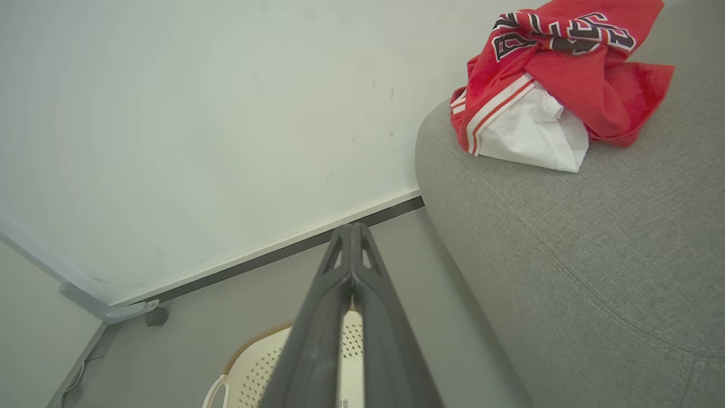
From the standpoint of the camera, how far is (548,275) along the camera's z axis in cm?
24.3

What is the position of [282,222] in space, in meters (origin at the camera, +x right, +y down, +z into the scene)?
(-0.239, -0.003, 0.821)

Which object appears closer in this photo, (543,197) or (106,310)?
(543,197)

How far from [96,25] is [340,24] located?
472mm

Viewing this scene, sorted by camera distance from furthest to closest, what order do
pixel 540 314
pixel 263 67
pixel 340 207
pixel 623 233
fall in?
pixel 340 207 > pixel 263 67 > pixel 540 314 > pixel 623 233

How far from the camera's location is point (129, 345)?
86.8cm

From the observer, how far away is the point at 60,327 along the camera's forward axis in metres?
0.762

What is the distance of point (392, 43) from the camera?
0.576 meters

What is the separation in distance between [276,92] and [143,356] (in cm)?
86.1

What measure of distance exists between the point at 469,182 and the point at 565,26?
0.584ft

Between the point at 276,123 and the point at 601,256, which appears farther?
the point at 276,123

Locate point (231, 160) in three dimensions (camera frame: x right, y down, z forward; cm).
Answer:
(-32.9, -15.9, 69.0)

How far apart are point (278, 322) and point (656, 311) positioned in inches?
28.11

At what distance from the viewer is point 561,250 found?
0.237 meters

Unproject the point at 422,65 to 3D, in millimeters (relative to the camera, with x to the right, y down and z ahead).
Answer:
(130, -348, 607)

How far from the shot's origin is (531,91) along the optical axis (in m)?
0.278

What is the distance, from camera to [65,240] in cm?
77.4

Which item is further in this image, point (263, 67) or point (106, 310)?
point (106, 310)

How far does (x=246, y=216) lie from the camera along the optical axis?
794 mm

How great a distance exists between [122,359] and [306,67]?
1.022 m

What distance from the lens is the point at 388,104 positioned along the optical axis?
0.649 m

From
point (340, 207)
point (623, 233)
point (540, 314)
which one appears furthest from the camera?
point (340, 207)

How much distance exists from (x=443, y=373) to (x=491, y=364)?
3.30 inches
